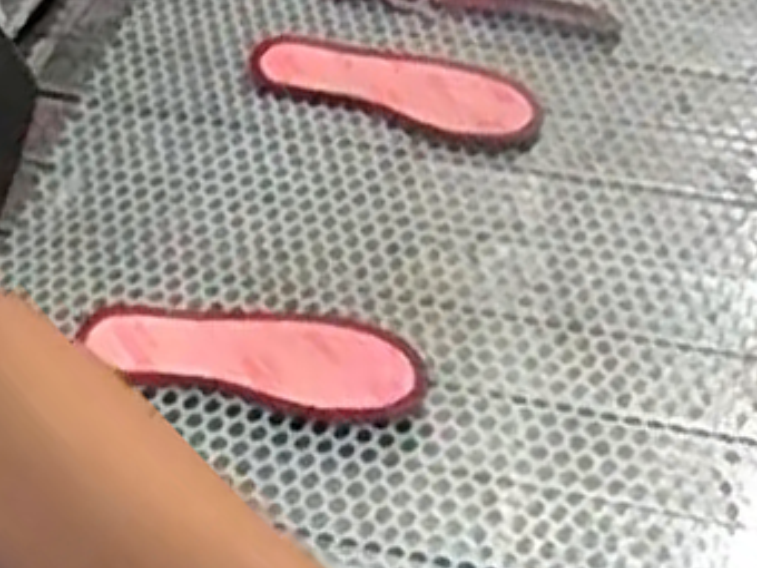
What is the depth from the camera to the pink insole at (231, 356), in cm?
101.8
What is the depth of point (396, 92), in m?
1.16
